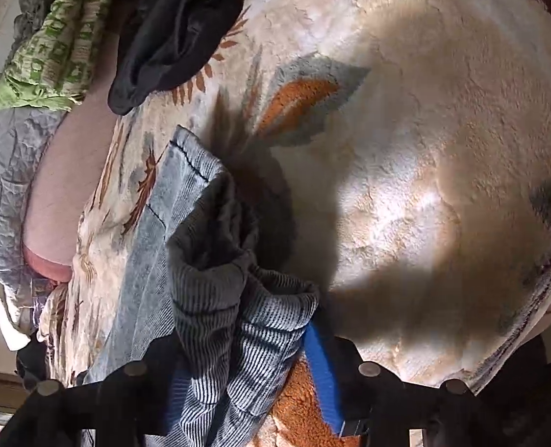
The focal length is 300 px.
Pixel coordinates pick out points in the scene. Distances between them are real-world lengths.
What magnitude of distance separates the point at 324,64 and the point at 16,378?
1.77m

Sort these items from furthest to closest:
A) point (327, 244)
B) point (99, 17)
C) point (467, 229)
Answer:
point (99, 17), point (327, 244), point (467, 229)

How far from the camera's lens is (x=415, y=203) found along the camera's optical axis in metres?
0.10

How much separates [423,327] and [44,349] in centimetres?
116.5

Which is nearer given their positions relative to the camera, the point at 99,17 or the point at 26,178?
the point at 99,17

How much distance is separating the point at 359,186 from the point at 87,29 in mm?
658

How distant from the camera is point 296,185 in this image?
0.450ft

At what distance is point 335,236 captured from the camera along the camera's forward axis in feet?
0.39

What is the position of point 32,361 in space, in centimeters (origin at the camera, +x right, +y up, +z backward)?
(-84.1, -48.3, -71.4)

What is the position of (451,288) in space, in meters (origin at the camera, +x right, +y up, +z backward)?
(0.058, -0.021, -0.085)

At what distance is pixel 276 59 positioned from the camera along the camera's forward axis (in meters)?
0.17

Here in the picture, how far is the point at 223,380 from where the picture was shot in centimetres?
10.6

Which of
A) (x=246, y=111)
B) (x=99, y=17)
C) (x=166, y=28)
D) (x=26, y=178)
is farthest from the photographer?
(x=26, y=178)

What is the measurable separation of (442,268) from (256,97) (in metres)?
0.14

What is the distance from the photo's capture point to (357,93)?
0.398 ft

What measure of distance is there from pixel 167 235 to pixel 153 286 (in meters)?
0.04

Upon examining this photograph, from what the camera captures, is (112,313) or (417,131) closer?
(417,131)

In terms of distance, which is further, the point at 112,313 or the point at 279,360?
the point at 112,313

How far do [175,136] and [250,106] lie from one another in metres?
0.06

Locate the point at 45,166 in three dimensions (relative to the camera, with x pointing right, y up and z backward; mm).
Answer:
(-561, 147, -573)

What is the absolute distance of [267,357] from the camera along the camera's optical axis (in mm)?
104

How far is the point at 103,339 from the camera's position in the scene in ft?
1.09

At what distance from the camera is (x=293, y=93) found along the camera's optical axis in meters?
0.15
